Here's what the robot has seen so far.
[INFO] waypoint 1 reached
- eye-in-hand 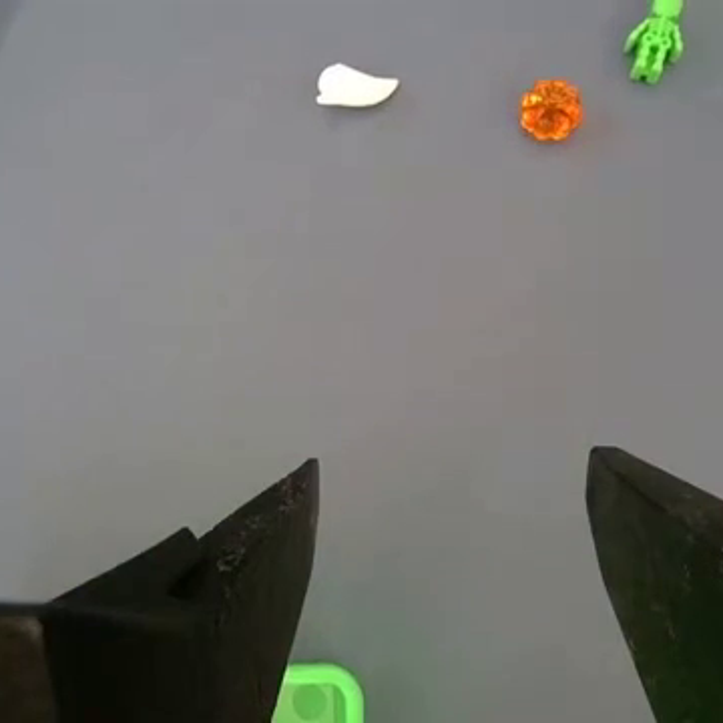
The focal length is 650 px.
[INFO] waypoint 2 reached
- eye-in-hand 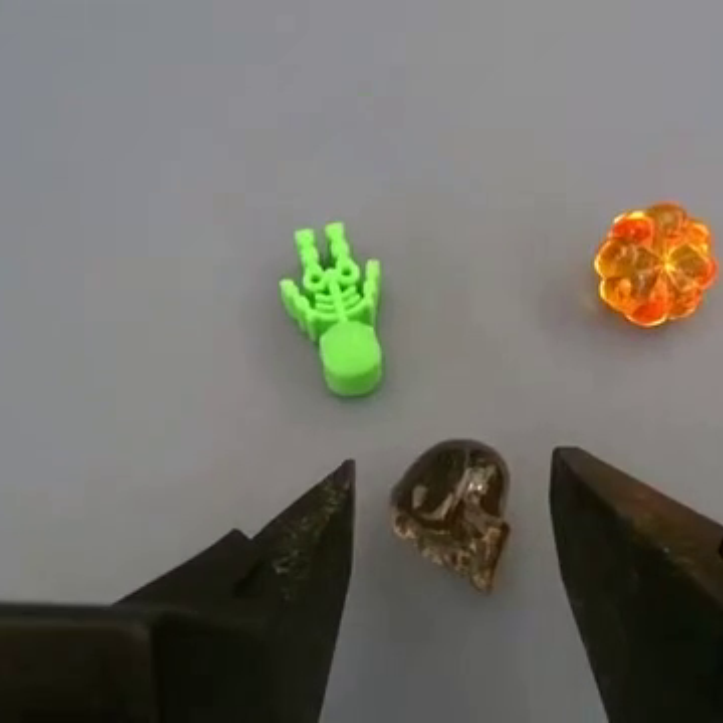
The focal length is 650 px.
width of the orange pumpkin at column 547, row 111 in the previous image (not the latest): 2.3cm
